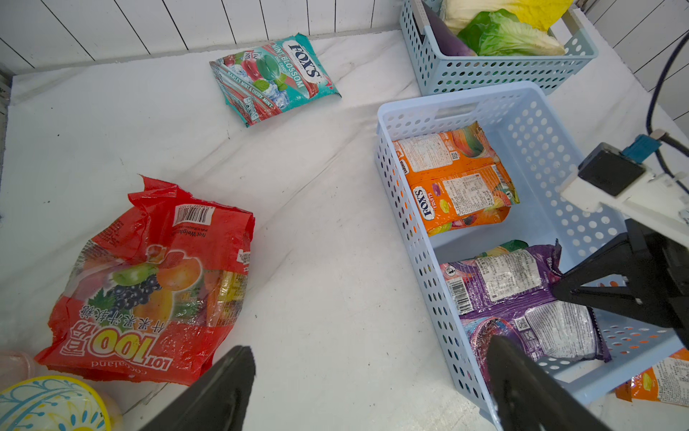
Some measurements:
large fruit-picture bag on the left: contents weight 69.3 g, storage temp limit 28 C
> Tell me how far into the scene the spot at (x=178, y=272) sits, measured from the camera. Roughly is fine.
22 centimeters
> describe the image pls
A white marble-look surface with several candy bags, some in a light blue basket beside a black gripper, and a second basket holding vegetables at the top.
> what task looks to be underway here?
A robot gripper seems to be sorting candy bags into or out of a plastic basket.
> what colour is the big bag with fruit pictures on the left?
red
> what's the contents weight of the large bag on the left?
69.3 g
